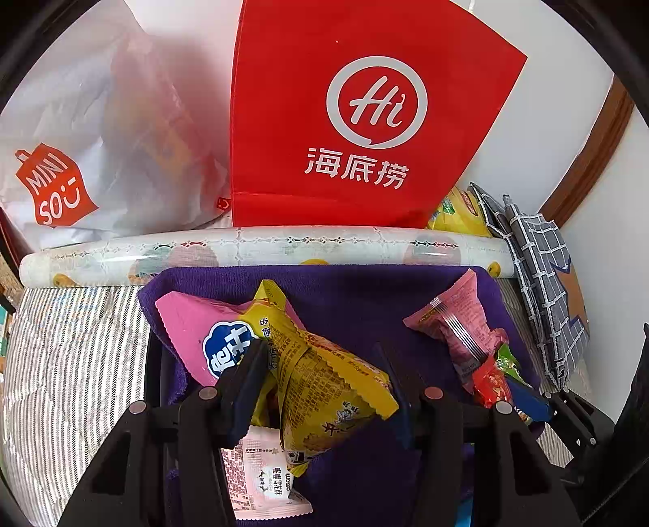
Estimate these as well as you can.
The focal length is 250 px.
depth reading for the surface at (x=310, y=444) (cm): 9.2
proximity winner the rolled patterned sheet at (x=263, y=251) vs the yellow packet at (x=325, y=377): yellow packet
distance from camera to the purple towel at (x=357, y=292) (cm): 21.7
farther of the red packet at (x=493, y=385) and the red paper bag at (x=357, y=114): red paper bag
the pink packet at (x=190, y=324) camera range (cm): 12.3
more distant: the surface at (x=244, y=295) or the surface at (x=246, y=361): surface at (x=244, y=295)
